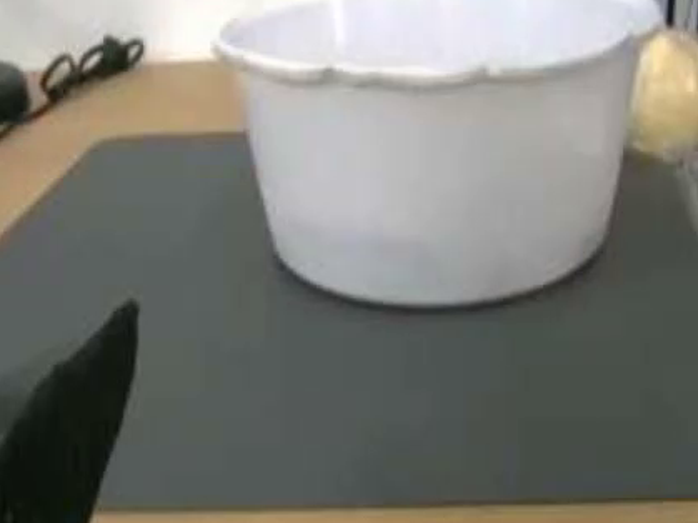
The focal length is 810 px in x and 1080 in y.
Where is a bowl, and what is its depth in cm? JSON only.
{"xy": [442, 134], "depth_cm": 33.7}
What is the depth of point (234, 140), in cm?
60.9
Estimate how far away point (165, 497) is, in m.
0.288
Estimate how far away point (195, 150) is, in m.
0.593
